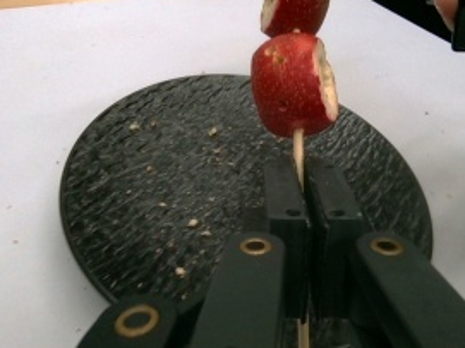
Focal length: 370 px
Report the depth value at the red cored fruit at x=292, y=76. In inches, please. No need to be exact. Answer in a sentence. The red cored fruit at x=292, y=76 has a depth from the camera of 4 in.
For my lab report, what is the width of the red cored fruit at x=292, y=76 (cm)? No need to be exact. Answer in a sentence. Side to side, the width of the red cored fruit at x=292, y=76 is about 2 cm.
